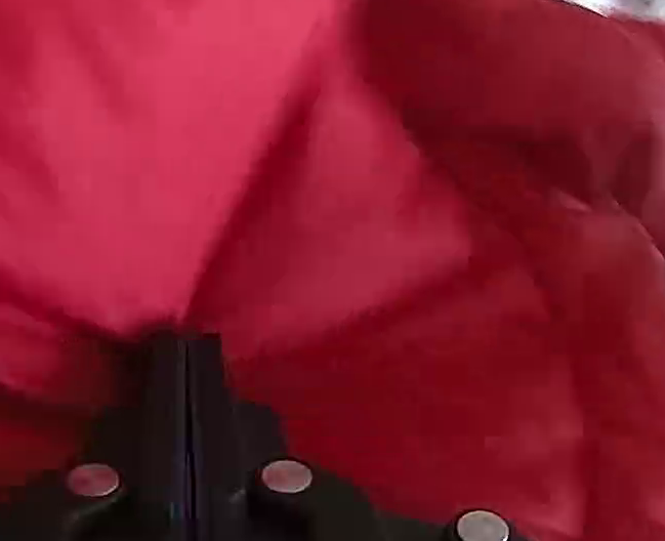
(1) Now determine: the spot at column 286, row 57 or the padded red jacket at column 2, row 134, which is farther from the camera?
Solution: The spot at column 286, row 57.
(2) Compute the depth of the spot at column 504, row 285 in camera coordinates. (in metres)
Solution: 0.154 metres.
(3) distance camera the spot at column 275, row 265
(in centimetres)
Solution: 12.8 centimetres.
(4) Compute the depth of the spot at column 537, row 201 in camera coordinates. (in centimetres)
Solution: 16.9 centimetres.
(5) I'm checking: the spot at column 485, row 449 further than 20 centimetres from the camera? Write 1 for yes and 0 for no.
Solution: 0
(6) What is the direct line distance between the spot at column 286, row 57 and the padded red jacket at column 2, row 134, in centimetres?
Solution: 6.9 centimetres.
